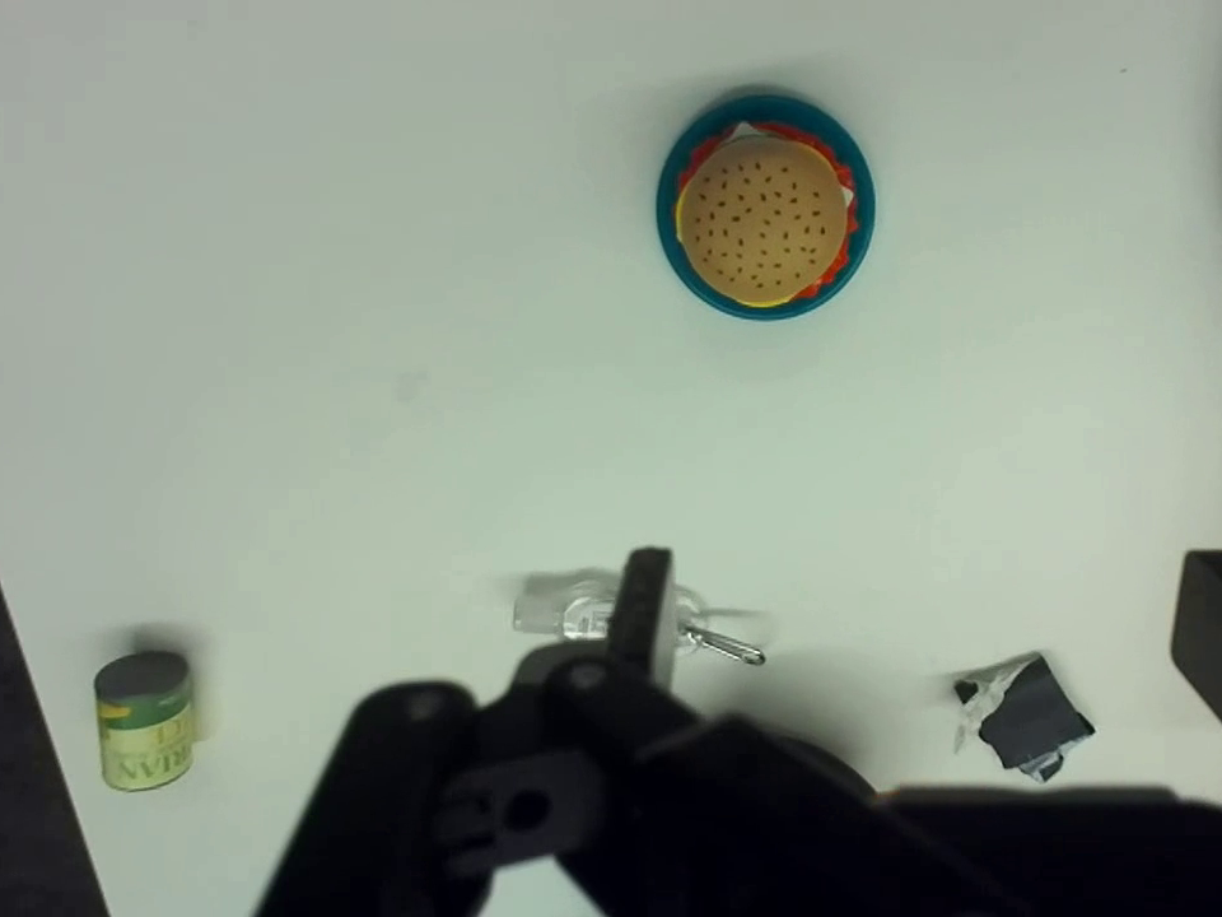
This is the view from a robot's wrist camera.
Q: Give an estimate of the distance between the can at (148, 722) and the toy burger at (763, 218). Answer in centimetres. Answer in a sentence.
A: The can at (148, 722) and the toy burger at (763, 218) are 42.2cm apart.
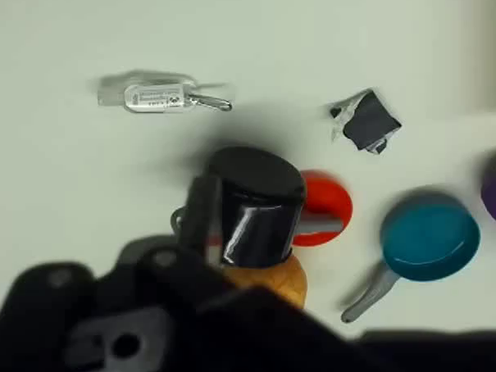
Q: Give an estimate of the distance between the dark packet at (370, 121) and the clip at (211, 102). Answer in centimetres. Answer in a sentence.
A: The dark packet at (370, 121) and the clip at (211, 102) are 17.2cm apart.
